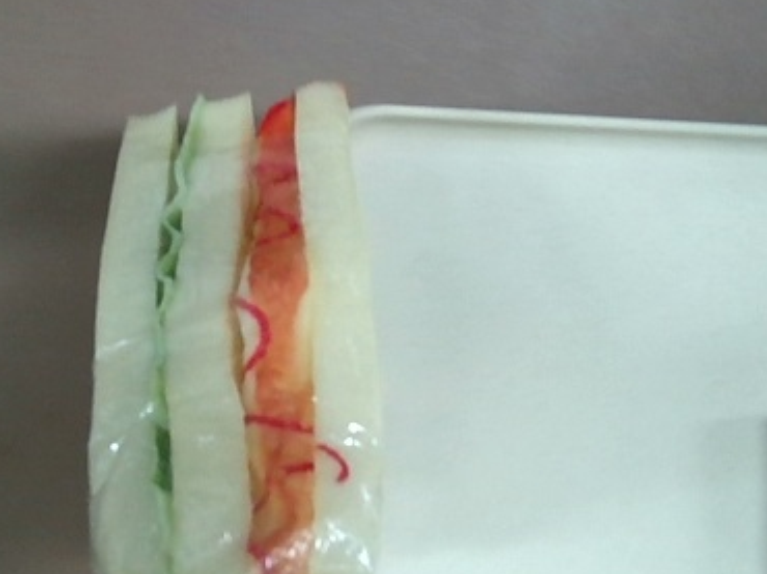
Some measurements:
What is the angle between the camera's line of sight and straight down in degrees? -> 14
